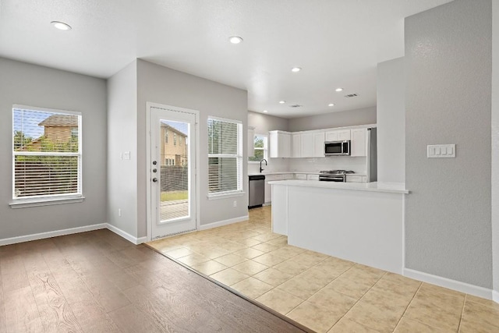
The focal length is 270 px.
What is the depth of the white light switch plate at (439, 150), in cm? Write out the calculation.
Opposite edges: (426, 150), (455, 150)
Physical span ≈ 27.4 cm
Span in pixels = 455 − 426 = 29 px
Distance = focal length × physical span ÷ span in pixels = 270 × 27.4 ÷ 29 = 255.1 cm
